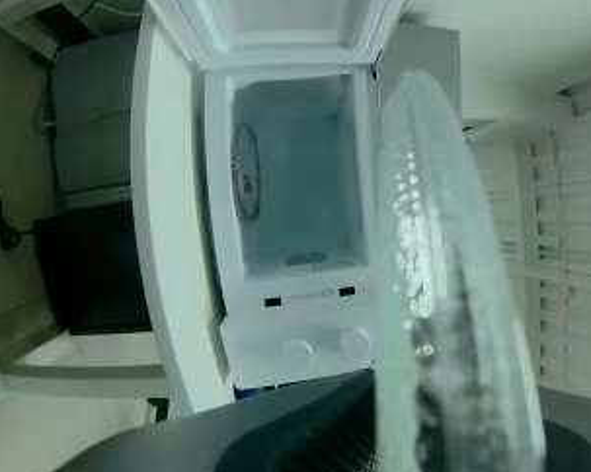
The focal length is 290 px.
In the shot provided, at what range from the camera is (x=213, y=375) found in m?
0.389

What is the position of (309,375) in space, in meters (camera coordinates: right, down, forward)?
(0.011, 0.194, 0.400)

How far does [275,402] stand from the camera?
0.279 ft

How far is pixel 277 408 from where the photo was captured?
81mm

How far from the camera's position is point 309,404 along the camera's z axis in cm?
8.2

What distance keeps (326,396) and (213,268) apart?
398 millimetres

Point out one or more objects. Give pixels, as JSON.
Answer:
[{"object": "plate", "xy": [451, 379]}]

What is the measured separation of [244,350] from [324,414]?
0.354 metres

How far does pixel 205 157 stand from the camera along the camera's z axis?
1.362ft

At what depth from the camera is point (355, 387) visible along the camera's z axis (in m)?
0.090

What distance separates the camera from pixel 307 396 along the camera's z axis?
87 millimetres

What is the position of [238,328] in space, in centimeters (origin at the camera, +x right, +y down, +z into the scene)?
(-8.0, 12.4, 40.9)

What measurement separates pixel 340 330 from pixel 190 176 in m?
0.281

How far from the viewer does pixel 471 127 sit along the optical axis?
172.5 cm
